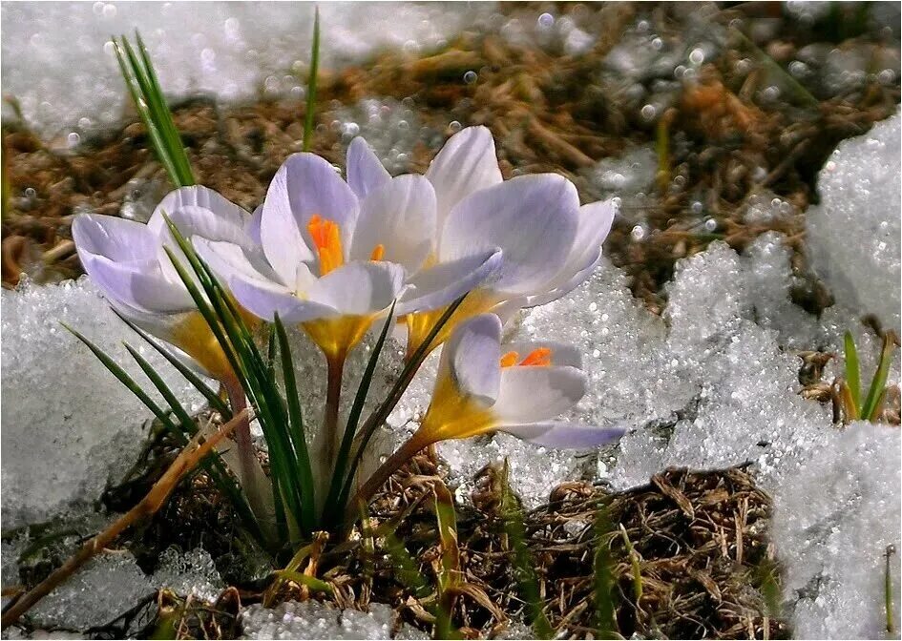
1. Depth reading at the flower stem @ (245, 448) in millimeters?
I'd say 298 mm.
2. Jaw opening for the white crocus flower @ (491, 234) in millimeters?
48 mm
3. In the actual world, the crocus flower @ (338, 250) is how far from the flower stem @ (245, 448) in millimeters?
I'd say 46 mm.
